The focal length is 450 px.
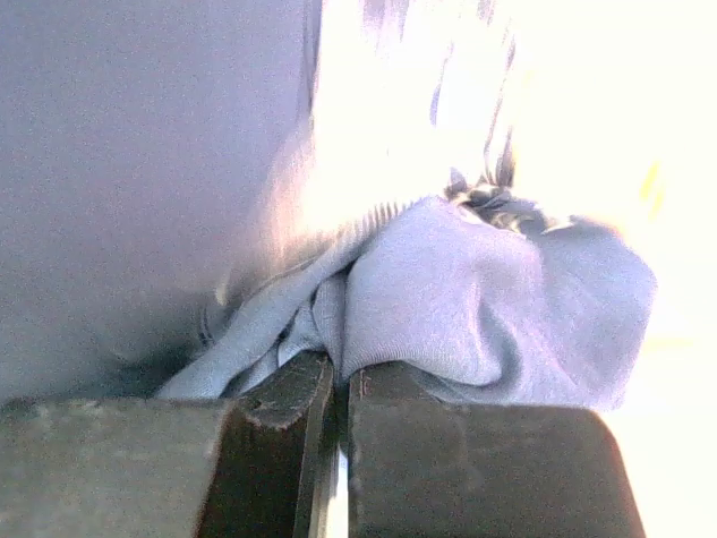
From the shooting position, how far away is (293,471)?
54 mm

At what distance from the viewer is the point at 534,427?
32mm

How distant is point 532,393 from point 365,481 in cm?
12.0

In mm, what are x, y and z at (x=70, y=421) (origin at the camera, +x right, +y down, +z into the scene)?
(-22, 12, 34)

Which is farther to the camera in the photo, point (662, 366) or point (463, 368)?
point (662, 366)

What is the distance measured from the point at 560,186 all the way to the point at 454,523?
0.306 metres

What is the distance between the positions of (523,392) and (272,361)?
7.7cm

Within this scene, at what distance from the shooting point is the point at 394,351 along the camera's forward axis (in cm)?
11.2

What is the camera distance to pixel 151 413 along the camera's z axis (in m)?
0.034

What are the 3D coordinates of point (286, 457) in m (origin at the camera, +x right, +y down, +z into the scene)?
(-0.008, 0.021, 0.050)

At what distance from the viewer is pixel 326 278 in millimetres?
147

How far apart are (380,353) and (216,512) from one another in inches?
2.87

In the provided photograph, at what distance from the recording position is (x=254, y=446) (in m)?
0.042

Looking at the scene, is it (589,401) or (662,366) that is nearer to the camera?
(589,401)

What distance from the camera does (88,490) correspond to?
0.030m

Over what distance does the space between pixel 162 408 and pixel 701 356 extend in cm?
28.8

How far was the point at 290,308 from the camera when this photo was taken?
0.139 metres

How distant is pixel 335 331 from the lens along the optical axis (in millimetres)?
121

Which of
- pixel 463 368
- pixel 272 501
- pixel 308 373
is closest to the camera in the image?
pixel 272 501

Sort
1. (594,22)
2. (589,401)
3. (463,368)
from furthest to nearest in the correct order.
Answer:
(594,22), (589,401), (463,368)

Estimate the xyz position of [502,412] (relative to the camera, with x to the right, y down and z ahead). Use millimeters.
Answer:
(11, 11, 33)

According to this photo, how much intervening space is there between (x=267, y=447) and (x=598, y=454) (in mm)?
31

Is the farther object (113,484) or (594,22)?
(594,22)
